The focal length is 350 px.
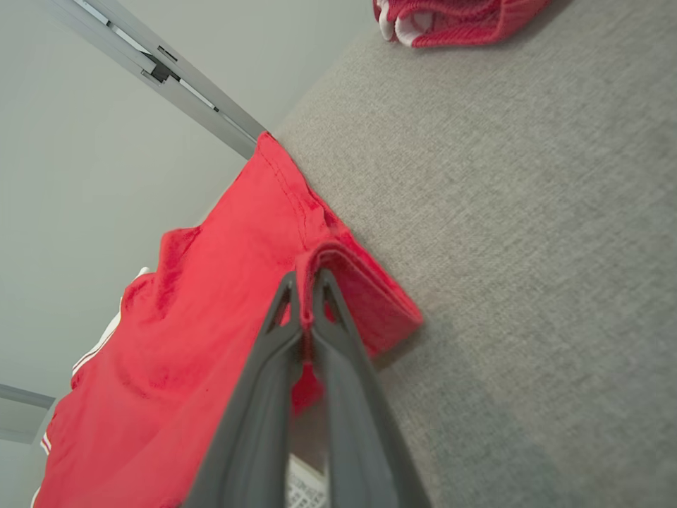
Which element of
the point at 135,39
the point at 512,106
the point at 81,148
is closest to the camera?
the point at 512,106

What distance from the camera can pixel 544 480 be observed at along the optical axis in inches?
3.64

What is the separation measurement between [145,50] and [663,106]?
672 millimetres

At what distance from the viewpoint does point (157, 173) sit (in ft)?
2.167

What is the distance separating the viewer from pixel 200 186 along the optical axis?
703 mm

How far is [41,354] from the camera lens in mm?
829

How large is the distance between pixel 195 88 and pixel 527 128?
61.9cm

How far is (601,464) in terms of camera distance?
8.8 cm

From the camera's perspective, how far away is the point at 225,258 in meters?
0.251

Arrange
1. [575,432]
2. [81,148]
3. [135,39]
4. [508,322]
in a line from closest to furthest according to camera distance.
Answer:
[575,432] < [508,322] < [135,39] < [81,148]

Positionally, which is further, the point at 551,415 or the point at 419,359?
the point at 419,359

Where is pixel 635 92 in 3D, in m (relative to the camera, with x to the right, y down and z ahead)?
(0.096, -0.053, 0.120)

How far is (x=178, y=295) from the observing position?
272mm

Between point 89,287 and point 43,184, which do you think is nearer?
point 43,184

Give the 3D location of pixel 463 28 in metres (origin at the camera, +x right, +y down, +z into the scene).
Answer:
(0.064, -0.116, 0.183)

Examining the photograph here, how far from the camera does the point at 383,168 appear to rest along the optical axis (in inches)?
7.24

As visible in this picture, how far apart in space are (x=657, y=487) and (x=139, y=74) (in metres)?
0.726

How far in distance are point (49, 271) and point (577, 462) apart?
3.082 feet

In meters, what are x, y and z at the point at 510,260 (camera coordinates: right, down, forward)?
(0.056, 0.002, 0.121)

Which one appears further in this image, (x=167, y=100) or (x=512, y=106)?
(x=167, y=100)

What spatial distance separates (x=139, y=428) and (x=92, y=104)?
60.0 cm

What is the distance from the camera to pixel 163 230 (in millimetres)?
732

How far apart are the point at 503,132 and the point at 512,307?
2.89 inches
